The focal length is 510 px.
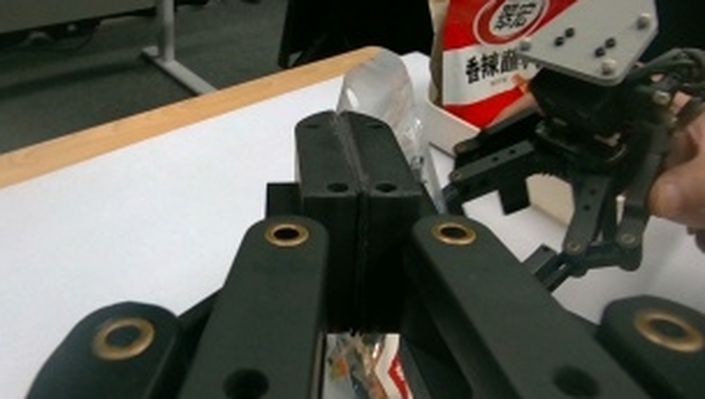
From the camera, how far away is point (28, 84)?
1.69 metres

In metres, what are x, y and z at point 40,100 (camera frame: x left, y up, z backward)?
(1.077, 0.339, -1.627)

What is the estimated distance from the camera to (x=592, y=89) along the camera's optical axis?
0.854 ft

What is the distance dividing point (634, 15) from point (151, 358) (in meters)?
0.27

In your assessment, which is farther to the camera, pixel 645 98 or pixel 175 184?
pixel 175 184

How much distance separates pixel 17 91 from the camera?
163.9 cm

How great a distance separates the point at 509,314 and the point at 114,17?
8.390ft

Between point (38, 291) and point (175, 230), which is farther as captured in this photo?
point (175, 230)

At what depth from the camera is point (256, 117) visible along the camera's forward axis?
0.56 metres

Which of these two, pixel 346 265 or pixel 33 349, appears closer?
pixel 346 265

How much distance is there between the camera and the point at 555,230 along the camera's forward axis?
1.638 ft

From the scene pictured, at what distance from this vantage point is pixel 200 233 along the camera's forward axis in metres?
0.41

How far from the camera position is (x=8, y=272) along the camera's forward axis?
0.34 metres

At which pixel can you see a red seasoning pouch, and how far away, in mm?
(497,28), 519 mm

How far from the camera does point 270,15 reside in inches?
103.04

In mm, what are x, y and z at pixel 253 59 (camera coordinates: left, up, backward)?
(434, 614, -2151)

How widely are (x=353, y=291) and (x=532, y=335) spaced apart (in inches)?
1.47

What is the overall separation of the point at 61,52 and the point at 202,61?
1.864 ft
